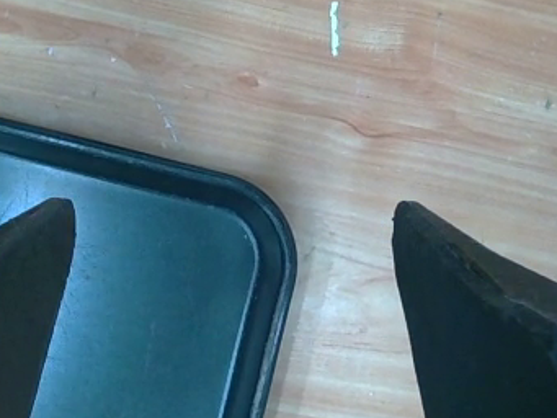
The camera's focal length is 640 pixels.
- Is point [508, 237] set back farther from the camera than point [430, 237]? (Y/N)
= Y
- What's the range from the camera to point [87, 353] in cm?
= 28.9
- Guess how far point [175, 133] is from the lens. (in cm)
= 29.0
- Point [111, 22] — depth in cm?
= 28.6
